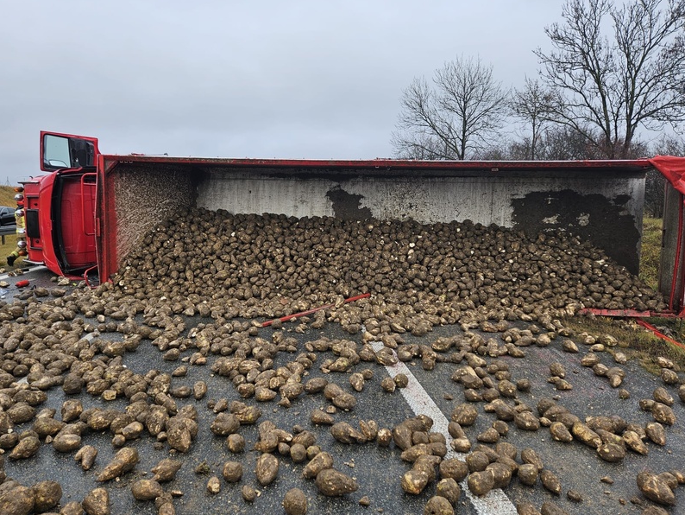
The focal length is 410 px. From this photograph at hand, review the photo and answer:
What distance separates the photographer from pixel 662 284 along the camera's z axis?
197 inches

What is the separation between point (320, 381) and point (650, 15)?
1697 cm

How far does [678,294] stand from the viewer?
4.75 m

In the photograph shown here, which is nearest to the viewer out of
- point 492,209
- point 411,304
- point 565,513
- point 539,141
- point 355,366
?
point 565,513

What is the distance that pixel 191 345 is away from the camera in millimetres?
3754

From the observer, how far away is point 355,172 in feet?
19.6

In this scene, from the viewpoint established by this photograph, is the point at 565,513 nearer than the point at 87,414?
Yes

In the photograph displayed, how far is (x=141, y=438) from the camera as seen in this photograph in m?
2.50

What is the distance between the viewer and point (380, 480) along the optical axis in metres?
2.17

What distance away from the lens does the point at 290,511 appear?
191 cm

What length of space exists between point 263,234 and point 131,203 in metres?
1.89

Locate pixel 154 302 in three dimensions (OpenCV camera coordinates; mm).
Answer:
(-2244, 528, 4878)

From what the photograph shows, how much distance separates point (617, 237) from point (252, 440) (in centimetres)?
535

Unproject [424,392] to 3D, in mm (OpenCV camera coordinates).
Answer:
(606, 994, 3047)

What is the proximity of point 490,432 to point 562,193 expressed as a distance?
168 inches

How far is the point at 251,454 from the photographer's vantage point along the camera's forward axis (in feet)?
7.70

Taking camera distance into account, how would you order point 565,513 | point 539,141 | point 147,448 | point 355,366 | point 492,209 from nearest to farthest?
point 565,513 → point 147,448 → point 355,366 → point 492,209 → point 539,141

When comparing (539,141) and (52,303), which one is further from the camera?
(539,141)

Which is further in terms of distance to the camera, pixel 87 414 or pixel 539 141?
pixel 539 141

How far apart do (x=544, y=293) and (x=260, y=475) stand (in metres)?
4.05

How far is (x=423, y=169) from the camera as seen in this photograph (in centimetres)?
578

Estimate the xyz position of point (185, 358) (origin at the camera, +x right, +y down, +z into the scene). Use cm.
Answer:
(-135, 86, 352)

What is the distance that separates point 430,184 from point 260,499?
188 inches
